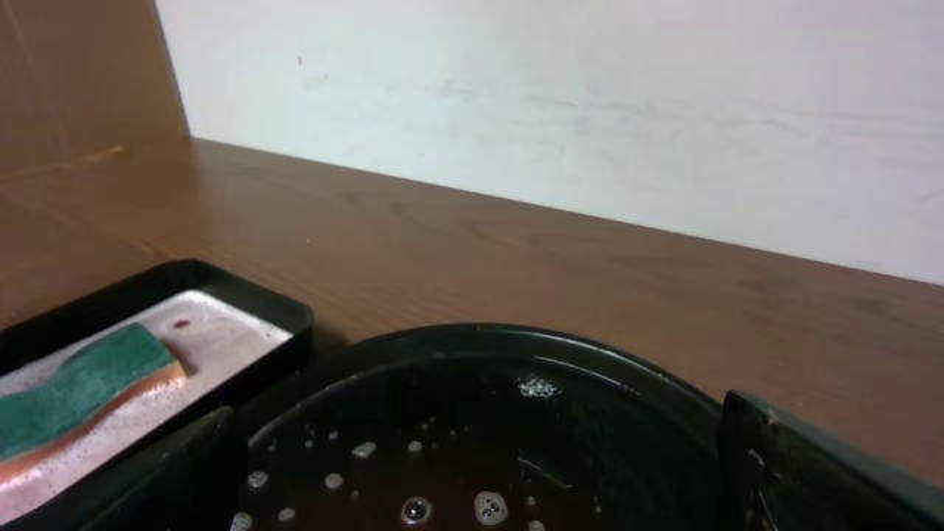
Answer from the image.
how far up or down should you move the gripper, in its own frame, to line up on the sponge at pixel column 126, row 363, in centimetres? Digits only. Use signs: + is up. -13.0
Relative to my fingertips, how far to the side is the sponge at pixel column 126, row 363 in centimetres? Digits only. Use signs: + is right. -24.0
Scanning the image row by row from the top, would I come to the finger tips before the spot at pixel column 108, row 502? yes
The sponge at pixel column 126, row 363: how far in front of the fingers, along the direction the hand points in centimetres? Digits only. 19.8
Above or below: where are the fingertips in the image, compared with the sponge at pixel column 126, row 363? below
